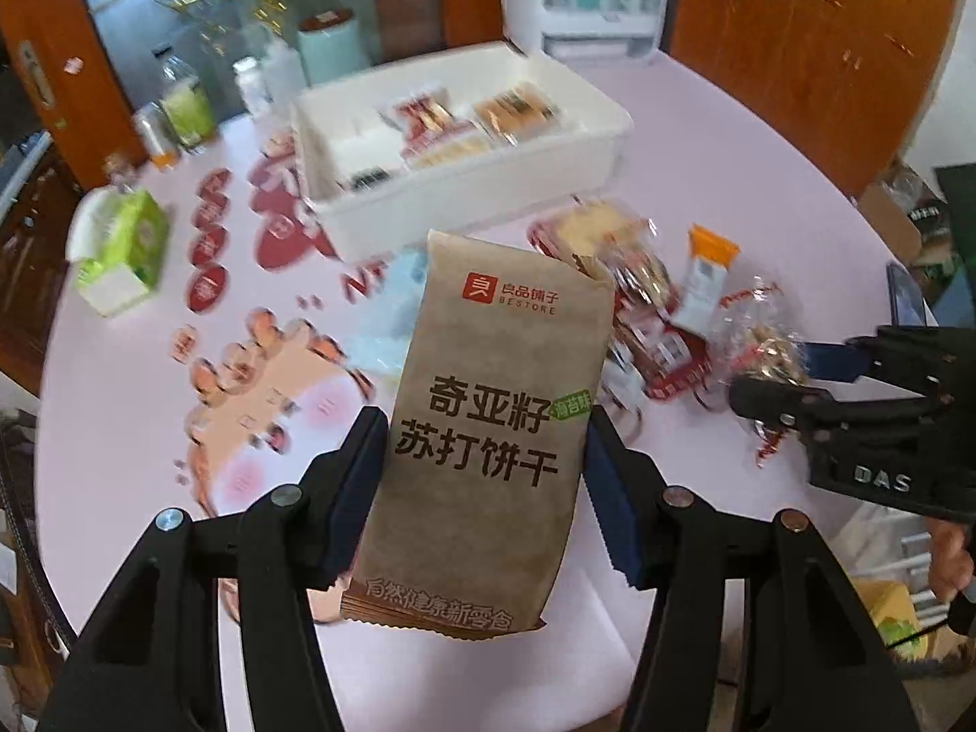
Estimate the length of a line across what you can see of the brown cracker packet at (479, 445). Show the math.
True span ≈ 5.4 cm
Edge pixels: (391, 424), (581, 469)
Span in the image = √((581 − 391)² + (469 − 424)²) = 195 px
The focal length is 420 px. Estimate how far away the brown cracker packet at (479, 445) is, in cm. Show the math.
Distance = focal length × true span / span in the image = 420 × 5.4 / 195 = 11.6 cm
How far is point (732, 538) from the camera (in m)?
0.065
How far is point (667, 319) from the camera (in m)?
0.334
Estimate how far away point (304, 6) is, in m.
0.517
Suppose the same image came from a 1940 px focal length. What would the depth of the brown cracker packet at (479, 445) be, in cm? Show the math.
Distance = focal length × true span / span in the image = 1940 × 5.4 / 195 = 53.7 cm
